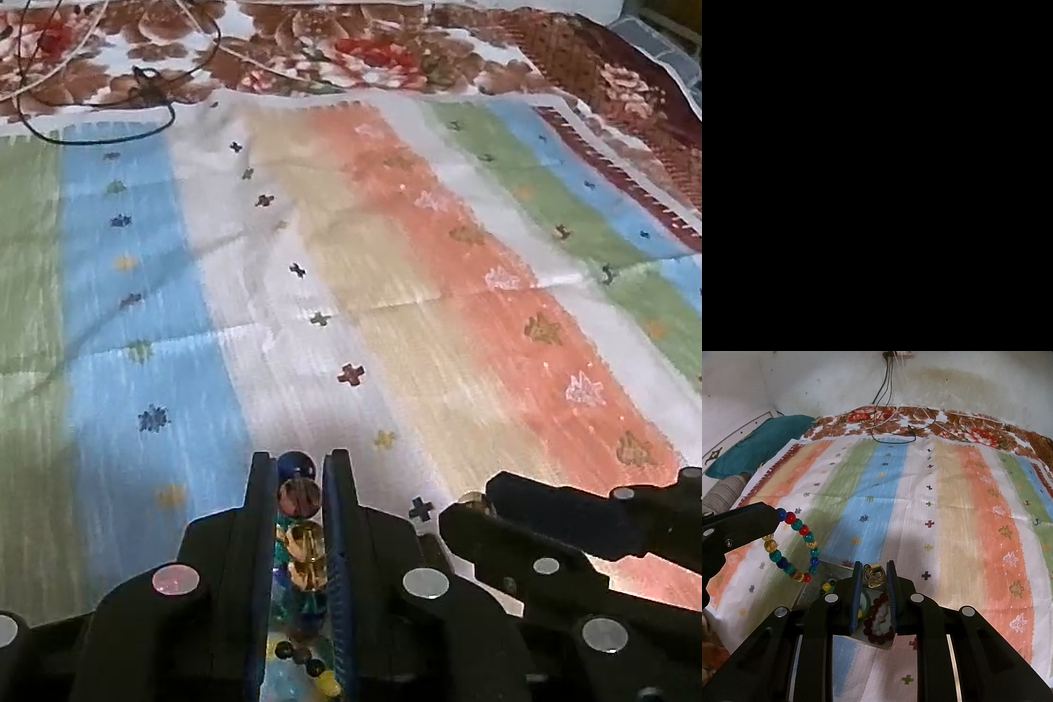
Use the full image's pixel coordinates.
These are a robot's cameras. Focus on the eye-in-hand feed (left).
Q: Distance, the floral blanket at pixel [194, 55] to the striped cloth at pixel [194, 321] in inches? Answer in JSON.
A: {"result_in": 21}
Q: Distance of the striped cloth at pixel [194, 321] from the lens in inches? Answer in JSON.
A: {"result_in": 17}
Q: Distance of the floral blanket at pixel [194, 55] from the lens in inches? Answer in JSON.
A: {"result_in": 30}
Q: How far does the camera sit from the surface at [103, 537] in inches? Answer in JSON.
A: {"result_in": 12}
